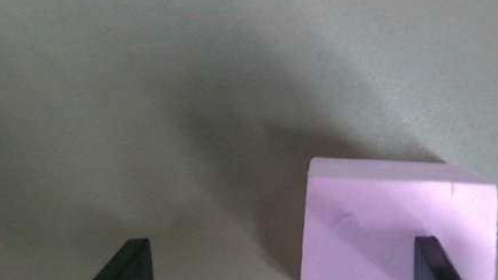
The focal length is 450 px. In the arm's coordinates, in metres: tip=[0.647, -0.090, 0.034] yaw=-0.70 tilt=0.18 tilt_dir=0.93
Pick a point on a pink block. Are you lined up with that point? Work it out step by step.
Pink block: pixel (369, 207)
Spot straight below the gripper: (290, 220)
Error right in the picture ≈ 0.030 m
Error up in the picture ≈ 0.016 m
Picture right, in the arm's axes = (cos(yaw), sin(yaw)) = (cos(-0.70), sin(-0.70)) = (0.765, -0.644)
Picture up, in the arm's axes = (-sin(yaw), cos(yaw)) = (0.644, 0.765)
Move = error right × picture right + error up × picture up = 0.030 × (0.765, -0.644) + 0.016 × (0.644, 0.765) = (0.033, -0.007) m
Target = tip + move = (0.647, -0.090) + (0.033, -0.007) = (0.680, -0.097) m
Distance to move = √(0.033² + (-0.007)²) = 0.034 m
Lined up (within 0.02 m)? 0.034 ≥ 0.02, so no
